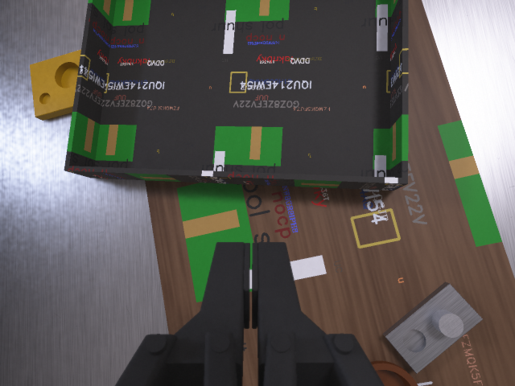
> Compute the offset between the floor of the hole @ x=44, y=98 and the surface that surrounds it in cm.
0.4 centimetres
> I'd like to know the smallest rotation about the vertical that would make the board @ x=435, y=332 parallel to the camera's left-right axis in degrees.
40 deg
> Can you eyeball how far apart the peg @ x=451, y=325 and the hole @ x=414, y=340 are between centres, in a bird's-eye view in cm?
2.8 centimetres
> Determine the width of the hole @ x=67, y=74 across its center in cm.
2.9 centimetres
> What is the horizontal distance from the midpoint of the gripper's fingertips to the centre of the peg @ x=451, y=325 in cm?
14.3 centimetres
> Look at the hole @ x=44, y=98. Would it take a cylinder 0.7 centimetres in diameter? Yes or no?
yes
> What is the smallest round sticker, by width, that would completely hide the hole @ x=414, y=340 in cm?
1.8 centimetres
